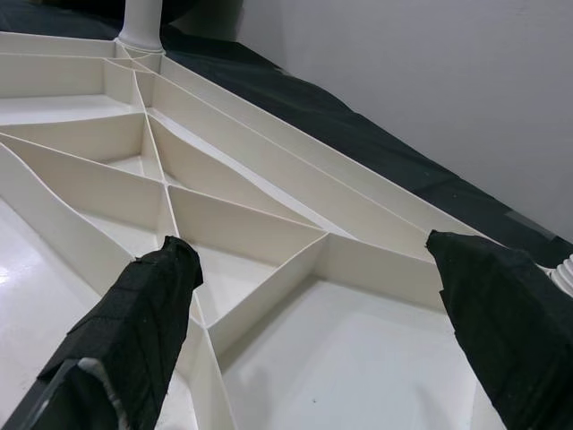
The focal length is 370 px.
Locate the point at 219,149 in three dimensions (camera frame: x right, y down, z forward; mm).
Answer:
(-69, -62, 360)

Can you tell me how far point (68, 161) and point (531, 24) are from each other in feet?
1.950

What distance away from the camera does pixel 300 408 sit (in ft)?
0.539

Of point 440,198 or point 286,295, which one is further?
point 440,198

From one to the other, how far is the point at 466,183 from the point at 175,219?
0.535m

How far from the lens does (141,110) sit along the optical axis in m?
0.336

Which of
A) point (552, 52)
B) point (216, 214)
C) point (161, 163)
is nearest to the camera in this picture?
point (216, 214)

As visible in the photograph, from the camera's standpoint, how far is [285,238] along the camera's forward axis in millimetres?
224

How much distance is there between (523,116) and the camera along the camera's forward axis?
532 mm

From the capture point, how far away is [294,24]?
2.598 feet

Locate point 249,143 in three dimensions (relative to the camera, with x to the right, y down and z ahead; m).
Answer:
(-0.039, -0.066, 0.355)

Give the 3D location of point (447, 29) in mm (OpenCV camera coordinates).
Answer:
(249, -291, 583)

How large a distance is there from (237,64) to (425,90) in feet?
1.195

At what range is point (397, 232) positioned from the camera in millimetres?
276

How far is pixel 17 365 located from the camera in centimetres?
14.0

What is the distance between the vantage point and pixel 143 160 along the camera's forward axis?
0.275m

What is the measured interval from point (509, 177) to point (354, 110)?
1.007 feet

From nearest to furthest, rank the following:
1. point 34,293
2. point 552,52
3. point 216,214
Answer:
point 34,293 → point 216,214 → point 552,52

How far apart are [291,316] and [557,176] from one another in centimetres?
49.6

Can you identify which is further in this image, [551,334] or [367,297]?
[367,297]

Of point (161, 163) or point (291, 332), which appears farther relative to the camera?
point (161, 163)

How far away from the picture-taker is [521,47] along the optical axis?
52.1 centimetres

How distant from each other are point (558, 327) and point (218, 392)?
0.343 ft
